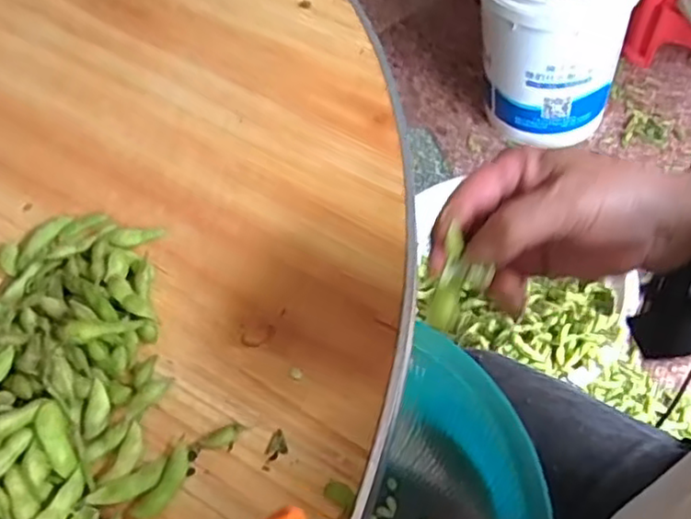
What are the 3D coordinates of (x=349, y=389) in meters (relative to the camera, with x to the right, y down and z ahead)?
(0.004, 0.074, 0.372)

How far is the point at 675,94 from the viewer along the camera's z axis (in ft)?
4.728

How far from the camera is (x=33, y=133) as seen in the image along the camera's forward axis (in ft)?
1.728

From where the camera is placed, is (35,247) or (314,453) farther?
(35,247)

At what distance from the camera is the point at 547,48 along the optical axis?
1.216 metres

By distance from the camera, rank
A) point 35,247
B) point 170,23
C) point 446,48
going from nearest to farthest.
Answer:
point 35,247 → point 170,23 → point 446,48

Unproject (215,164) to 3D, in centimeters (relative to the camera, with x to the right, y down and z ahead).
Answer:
(-8.5, -6.4, 48.6)

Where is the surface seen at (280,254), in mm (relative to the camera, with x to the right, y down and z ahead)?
(-38, -2, 429)

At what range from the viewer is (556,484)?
506 mm

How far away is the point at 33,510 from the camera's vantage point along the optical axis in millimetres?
343

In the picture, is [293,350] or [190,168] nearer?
[293,350]

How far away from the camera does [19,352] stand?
388 mm

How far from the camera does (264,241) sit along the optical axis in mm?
437

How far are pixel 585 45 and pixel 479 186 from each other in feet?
3.424

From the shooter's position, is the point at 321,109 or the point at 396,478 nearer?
the point at 321,109

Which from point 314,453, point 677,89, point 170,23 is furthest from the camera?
point 677,89

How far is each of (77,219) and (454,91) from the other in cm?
121.8

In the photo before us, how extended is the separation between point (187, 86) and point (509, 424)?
35.1 centimetres

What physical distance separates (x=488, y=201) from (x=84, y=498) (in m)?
0.249

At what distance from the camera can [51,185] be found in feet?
1.622

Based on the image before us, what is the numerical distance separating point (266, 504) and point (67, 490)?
0.099 metres

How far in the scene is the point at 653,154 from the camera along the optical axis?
1.375 meters

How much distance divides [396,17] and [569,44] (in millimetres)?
562
